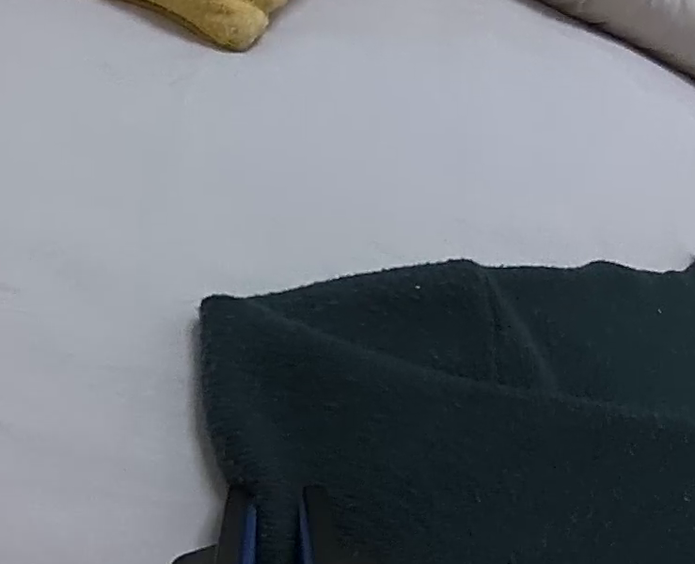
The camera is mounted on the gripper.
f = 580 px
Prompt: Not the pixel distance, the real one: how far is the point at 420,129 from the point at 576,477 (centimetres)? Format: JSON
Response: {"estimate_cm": 16.5}

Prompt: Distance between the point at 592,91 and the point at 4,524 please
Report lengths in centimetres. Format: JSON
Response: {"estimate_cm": 41.5}

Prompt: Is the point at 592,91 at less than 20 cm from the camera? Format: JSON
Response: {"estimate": false}

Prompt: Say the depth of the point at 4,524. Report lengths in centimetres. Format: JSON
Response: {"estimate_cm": 9.1}

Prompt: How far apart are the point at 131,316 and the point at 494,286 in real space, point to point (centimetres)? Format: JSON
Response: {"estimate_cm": 10.1}

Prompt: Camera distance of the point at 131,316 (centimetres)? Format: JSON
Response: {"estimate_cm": 13.6}

